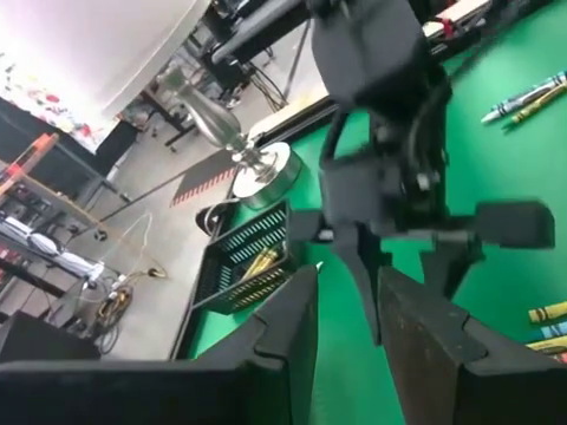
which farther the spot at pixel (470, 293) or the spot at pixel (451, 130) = The spot at pixel (451, 130)
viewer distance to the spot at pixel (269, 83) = 121 centimeters
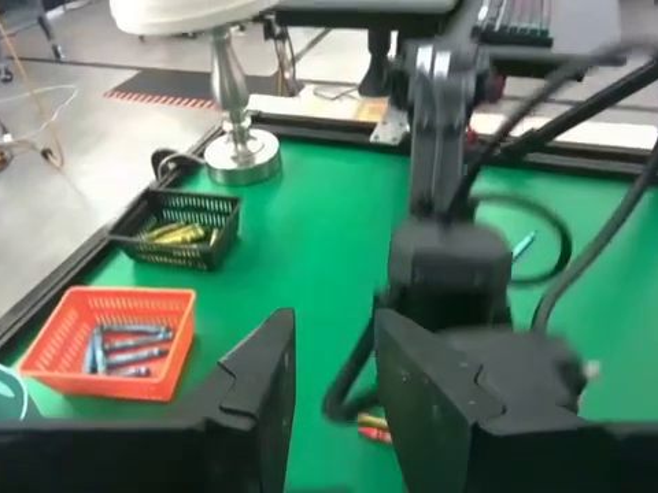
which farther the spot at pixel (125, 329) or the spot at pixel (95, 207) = The spot at pixel (95, 207)
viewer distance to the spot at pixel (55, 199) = 224 centimeters
